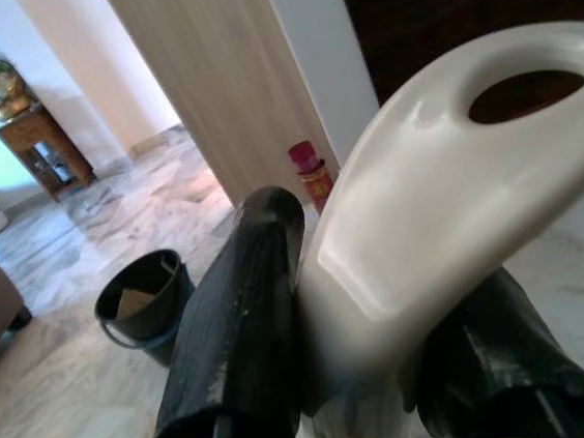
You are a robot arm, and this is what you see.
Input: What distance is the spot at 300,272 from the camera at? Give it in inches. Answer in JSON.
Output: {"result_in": 2.6}
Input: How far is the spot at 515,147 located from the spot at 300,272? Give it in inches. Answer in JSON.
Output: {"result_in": 1.7}
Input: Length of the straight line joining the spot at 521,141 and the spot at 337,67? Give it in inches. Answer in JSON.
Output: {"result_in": 37.1}
